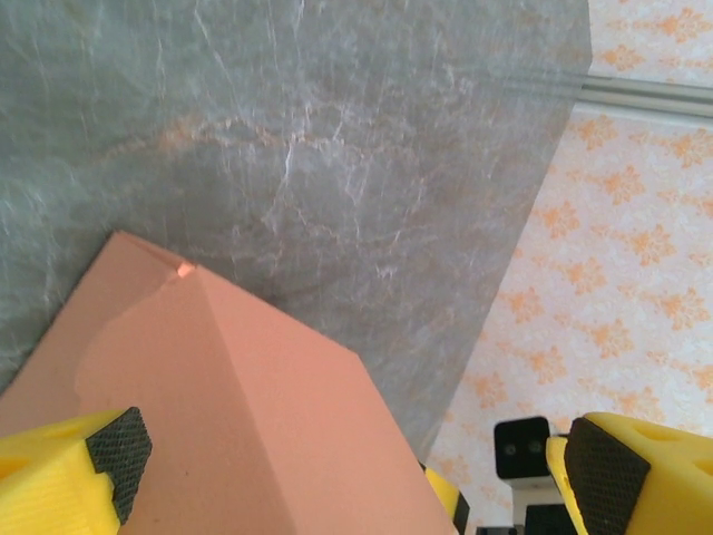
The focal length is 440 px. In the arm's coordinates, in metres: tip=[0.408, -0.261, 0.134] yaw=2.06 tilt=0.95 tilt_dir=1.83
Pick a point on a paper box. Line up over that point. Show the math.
Paper box: pixel (279, 439)
Spot straight below the gripper: (140, 290)
Gap right in the picture ~ -0.003 m
Gap up in the picture ~ -0.025 m
Picture right, in the arm's axes = (cos(yaw), sin(yaw)) = (cos(2.06), sin(2.06)) = (-0.470, 0.883)
Picture up, in the arm's axes = (-sin(yaw), cos(yaw)) = (-0.883, -0.470)
Move = gap right * picture right + gap up * picture up = -0.003 * (-0.470, 0.883) + (-0.025) * (-0.883, -0.470) = (0.023, 0.009) m
Target = tip + move = (0.408, -0.261) + (0.023, 0.009) = (0.431, -0.252) m
Distance to move = sqrt(0.023**2 + 0.009**2) = 0.025 m
Lined up to begin with (within 0.02 m)? 0.025 >= 0.02, so no
